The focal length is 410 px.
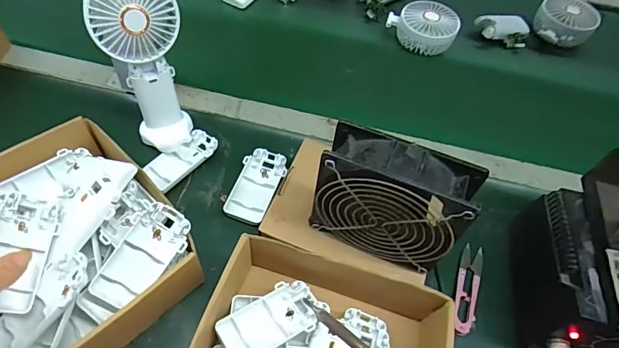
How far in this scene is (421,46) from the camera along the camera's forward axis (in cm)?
64.6

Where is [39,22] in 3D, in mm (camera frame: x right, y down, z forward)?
(-540, -303, 793)

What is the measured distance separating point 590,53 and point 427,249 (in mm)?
597

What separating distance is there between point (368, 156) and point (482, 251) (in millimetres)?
230

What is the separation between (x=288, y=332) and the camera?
0.358 metres

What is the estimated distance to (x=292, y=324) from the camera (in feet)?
1.204

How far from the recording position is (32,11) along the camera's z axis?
78.1 centimetres

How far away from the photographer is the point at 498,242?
0.478m

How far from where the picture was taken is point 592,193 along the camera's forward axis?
0.415 meters

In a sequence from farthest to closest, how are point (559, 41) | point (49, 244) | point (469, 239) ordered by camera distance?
point (559, 41)
point (469, 239)
point (49, 244)

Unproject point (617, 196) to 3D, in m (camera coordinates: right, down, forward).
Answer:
(0.308, 0.023, 0.433)

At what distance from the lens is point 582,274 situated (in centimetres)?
36.9

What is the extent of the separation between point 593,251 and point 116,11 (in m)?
0.494

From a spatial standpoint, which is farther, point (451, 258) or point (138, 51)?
point (451, 258)

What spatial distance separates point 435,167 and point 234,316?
21.2 cm

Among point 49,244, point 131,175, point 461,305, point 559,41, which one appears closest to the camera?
point 49,244

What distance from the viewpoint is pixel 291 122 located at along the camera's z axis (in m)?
0.538

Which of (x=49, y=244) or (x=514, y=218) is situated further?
(x=514, y=218)

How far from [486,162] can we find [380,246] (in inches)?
9.35

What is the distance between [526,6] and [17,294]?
2.765ft

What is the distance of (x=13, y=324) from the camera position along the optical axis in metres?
0.322

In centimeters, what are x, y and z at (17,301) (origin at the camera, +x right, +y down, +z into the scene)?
(-23.7, 10.3, 31.4)

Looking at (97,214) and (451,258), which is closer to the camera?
(97,214)
